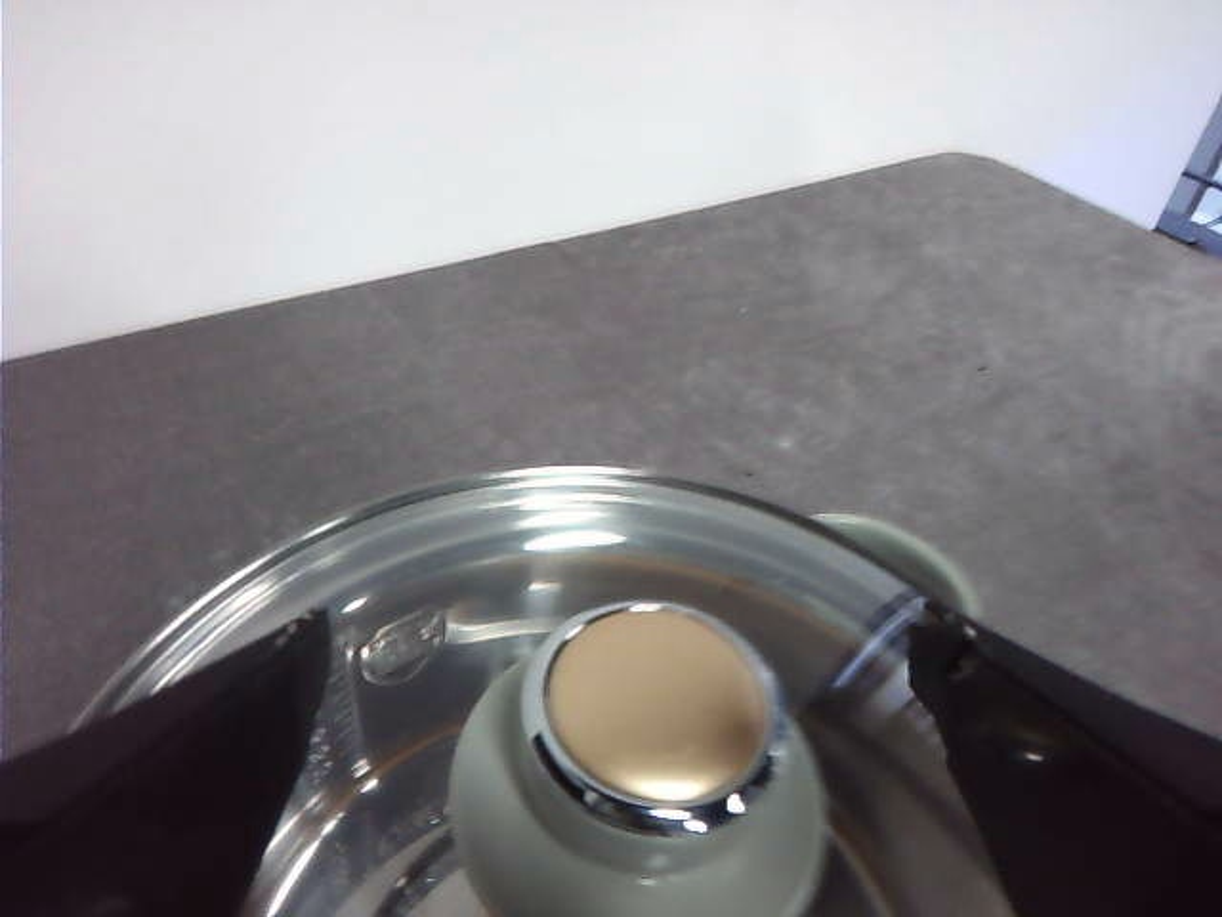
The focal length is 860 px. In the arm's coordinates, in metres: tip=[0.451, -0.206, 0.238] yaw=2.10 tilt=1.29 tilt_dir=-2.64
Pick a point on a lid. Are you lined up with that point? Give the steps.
Lid: at (443, 583)
Going straight down, the gripper lands at: (611, 749)
Offset right in the picture: about -0.048 m
Offset up in the picture: about 0.100 m
Picture right, in the arm's axes = (cos(yaw), sin(yaw)) = (cos(2.10), sin(2.10)) = (-0.505, 0.863)
Picture up, in the arm's axes = (-sin(yaw), cos(yaw)) = (-0.863, -0.505)
Move = offset right * picture right + offset up * picture up = -0.048 * (-0.505, 0.863) + 0.100 * (-0.863, -0.505) = (-0.062, -0.092) m
Target = tip + move = (0.451, -0.206) + (-0.062, -0.092) = (0.389, -0.298) m
Length of the move = sqrt((-0.062)^2 + (-0.092)^2) = 0.111 m
Lined up (within 0.02 m)? 0.111 >= 0.02, so no
